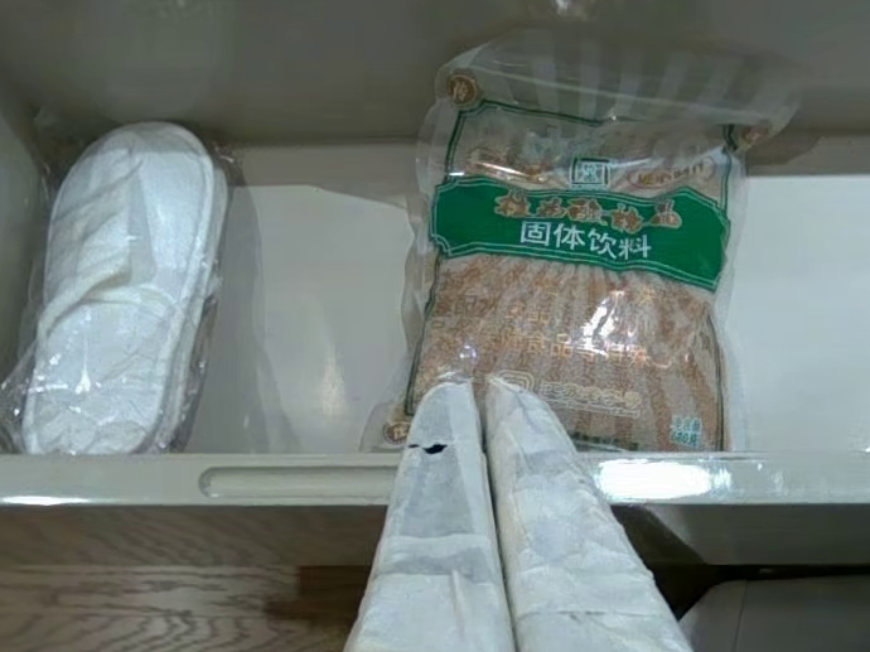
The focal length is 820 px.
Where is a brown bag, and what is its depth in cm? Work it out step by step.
Location: (575, 276)
Edges: (414, 223), (728, 262)
Span in pixels = √((728 - 414)² + (262 - 223)²) = 316 px
True span ≈ 21.1 cm
Depth = focal length × true span / span in pixels = 820 × 21.1 / 316 = 54.8 cm
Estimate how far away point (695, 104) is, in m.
0.516
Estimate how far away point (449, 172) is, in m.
0.562
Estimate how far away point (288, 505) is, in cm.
32.3
